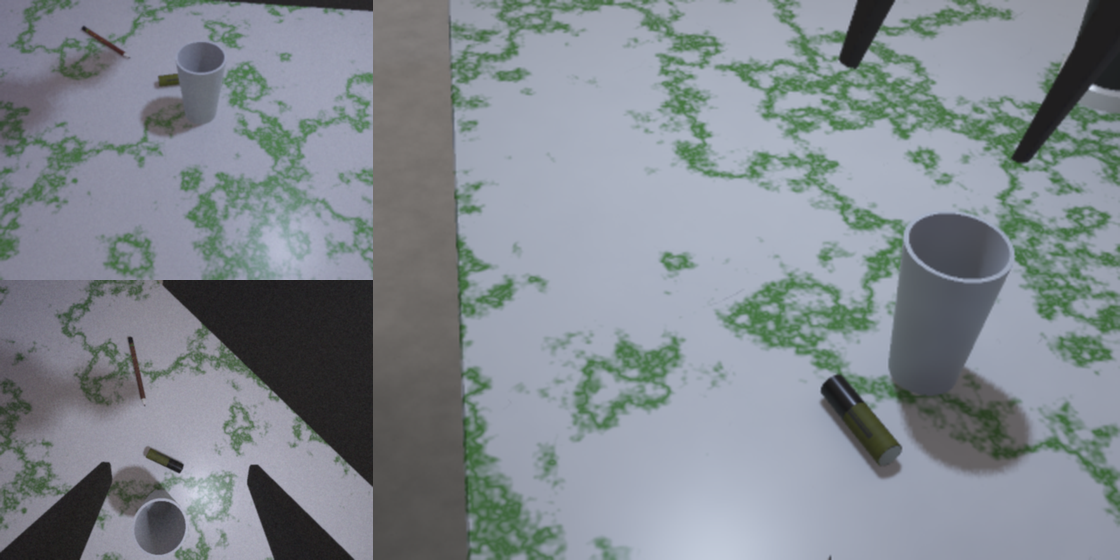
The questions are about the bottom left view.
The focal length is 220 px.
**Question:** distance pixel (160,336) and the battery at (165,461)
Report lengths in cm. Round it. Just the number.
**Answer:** 23

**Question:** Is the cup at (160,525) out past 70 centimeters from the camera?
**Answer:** no

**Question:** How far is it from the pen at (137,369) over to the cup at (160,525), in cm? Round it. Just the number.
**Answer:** 26

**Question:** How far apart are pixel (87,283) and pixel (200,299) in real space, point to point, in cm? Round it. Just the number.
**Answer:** 50

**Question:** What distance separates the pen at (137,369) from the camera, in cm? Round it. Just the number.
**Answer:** 39

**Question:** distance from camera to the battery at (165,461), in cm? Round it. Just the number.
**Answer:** 36

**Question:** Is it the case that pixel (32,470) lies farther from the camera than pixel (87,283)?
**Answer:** no

